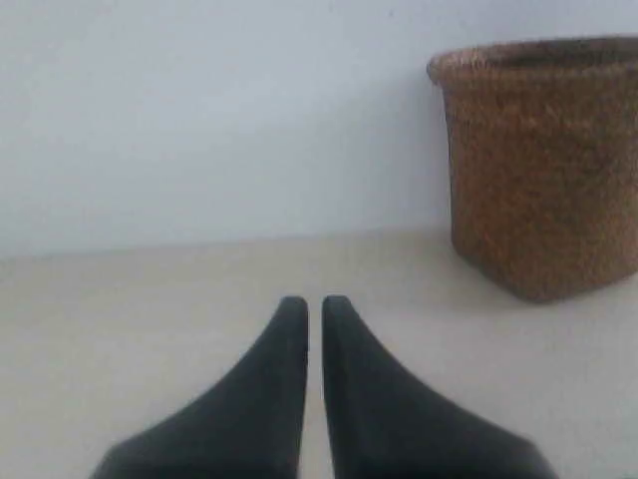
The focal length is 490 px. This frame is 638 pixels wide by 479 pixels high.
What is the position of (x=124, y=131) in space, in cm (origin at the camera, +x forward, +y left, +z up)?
(63.9, 25.0, 11.1)

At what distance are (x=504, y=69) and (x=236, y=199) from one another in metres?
0.393

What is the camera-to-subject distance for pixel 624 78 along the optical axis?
39.4 cm

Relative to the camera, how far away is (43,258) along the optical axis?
0.695 metres

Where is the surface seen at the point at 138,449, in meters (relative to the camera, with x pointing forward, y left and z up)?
(0.061, 0.022, -0.028)

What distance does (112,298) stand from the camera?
0.585 m

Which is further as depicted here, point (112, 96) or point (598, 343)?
point (112, 96)

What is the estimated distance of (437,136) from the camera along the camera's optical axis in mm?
662

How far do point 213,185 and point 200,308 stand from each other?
19.2cm

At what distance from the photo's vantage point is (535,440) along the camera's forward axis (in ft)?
1.189

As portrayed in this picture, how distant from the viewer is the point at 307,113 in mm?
642

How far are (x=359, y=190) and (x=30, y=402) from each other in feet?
1.472

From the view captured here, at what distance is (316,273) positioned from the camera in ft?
1.984

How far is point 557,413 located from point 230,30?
0.521 meters

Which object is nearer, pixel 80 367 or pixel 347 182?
pixel 80 367

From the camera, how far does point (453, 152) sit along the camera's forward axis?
1.805 feet

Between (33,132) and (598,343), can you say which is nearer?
(598,343)
